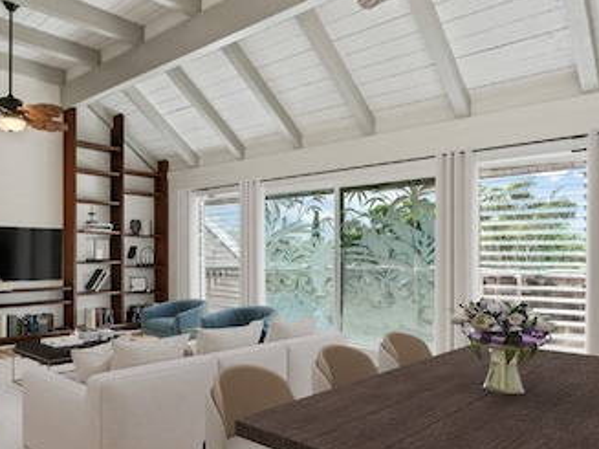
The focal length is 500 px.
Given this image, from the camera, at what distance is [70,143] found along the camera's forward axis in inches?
262

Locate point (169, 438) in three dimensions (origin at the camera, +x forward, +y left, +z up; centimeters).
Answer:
(269, 74, -122)

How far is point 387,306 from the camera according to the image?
5.80 m

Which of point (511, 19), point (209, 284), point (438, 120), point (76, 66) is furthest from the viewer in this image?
point (209, 284)

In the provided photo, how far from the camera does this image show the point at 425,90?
5.25m

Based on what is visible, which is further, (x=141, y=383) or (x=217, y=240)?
(x=217, y=240)

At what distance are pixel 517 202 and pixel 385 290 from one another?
1.59 m

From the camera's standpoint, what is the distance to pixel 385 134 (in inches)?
223

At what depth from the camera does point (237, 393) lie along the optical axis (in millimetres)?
2047

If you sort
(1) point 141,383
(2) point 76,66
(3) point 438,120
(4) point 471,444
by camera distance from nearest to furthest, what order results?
(4) point 471,444, (1) point 141,383, (3) point 438,120, (2) point 76,66

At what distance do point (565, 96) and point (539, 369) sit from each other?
2.93 metres

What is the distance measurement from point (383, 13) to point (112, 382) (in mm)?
3771

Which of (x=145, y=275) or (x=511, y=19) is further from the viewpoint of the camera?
(x=145, y=275)

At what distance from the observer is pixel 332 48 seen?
500 centimetres

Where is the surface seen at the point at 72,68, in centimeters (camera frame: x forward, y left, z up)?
(655, 318, 218)

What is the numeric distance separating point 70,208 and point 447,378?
587 cm

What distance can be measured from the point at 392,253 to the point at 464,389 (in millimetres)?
3679

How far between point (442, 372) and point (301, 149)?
4.31 meters

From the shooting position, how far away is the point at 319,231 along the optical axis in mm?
6504

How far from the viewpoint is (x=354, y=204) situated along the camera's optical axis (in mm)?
6152

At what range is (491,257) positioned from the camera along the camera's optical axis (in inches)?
201

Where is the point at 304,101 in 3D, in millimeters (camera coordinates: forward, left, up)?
(5903, -11, 1403)

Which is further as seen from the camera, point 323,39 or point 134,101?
point 134,101
